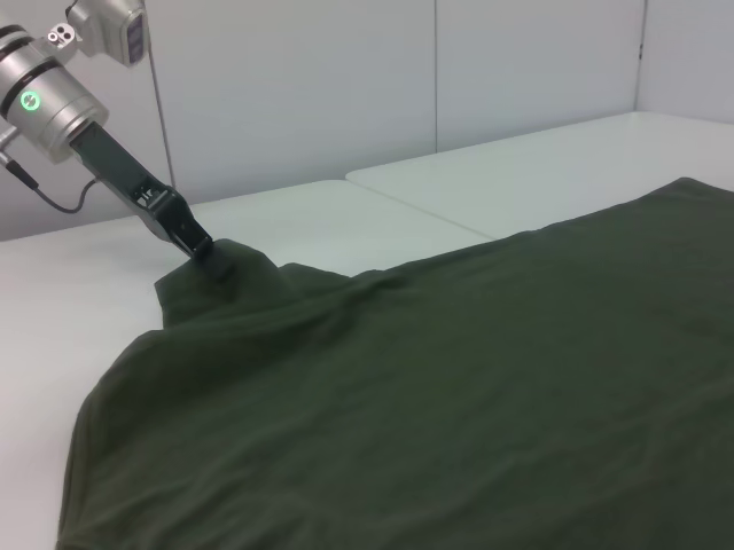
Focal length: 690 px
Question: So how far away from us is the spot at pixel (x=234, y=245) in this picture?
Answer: Around 23.4 in.

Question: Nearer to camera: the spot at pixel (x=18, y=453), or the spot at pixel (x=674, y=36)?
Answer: The spot at pixel (x=18, y=453).

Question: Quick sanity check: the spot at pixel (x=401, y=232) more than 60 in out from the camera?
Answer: Nope.

